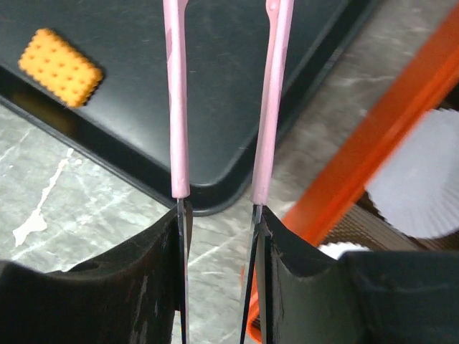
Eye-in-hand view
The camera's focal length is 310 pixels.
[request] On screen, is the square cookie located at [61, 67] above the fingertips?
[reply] Yes
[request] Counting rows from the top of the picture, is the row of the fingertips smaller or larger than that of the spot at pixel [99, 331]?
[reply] Smaller
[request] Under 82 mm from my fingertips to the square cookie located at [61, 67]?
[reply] No
